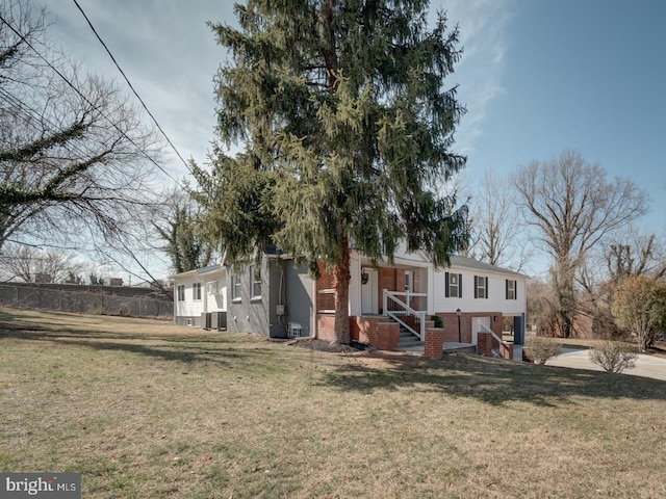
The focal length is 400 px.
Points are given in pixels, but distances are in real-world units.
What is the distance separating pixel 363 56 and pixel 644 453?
902cm

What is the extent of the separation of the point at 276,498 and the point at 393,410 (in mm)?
3077

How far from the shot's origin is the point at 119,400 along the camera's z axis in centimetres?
584

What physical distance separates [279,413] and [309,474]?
1.98m

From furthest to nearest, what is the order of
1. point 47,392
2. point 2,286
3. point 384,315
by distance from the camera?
point 2,286 > point 384,315 > point 47,392

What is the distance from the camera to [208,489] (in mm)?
3408

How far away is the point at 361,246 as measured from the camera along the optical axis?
28.9ft

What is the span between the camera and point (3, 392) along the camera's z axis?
5859 mm

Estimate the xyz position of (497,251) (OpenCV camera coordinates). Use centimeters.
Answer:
(1437, 14, 3516)

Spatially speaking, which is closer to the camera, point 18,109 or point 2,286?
point 18,109

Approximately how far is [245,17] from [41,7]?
5435 millimetres

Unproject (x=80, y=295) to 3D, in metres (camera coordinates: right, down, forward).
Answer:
(-17.21, 3.16, 27.52)

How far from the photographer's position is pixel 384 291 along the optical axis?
1419 cm

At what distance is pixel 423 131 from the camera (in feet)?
29.1

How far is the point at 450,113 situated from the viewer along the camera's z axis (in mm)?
9797

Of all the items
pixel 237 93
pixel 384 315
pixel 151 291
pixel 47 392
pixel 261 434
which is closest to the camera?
pixel 261 434

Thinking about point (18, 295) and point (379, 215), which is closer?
point (379, 215)

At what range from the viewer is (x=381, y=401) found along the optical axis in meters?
6.48

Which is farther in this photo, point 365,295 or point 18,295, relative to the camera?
point 18,295

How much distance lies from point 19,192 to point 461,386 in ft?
43.4

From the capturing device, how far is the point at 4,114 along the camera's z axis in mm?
11188

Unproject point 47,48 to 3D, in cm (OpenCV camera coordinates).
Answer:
(-797, -562, 1126)

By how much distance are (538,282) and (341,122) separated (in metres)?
29.1
